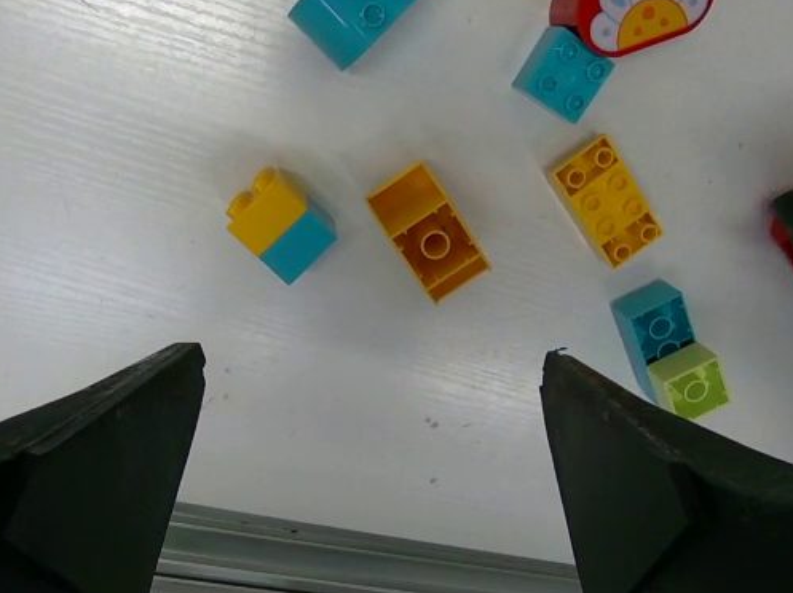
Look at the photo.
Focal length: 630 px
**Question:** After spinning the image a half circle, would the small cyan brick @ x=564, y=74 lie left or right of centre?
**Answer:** left

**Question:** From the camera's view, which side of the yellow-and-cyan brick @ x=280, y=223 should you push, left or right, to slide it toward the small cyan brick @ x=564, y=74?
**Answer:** left

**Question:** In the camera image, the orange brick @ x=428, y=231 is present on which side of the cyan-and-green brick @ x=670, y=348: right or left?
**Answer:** left

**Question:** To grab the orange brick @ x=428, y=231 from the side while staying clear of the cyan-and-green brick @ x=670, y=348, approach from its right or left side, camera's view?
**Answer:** left

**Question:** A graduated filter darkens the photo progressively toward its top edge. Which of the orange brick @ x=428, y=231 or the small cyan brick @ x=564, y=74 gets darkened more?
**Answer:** the small cyan brick

